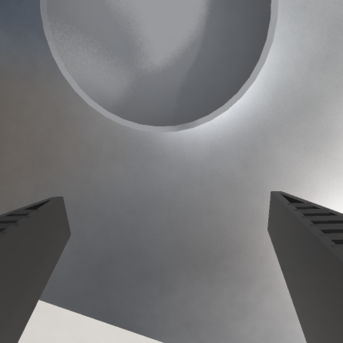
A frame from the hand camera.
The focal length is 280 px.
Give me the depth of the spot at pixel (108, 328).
around 22.4 cm
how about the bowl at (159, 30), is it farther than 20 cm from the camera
nope
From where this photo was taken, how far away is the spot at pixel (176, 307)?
around 20.9 cm
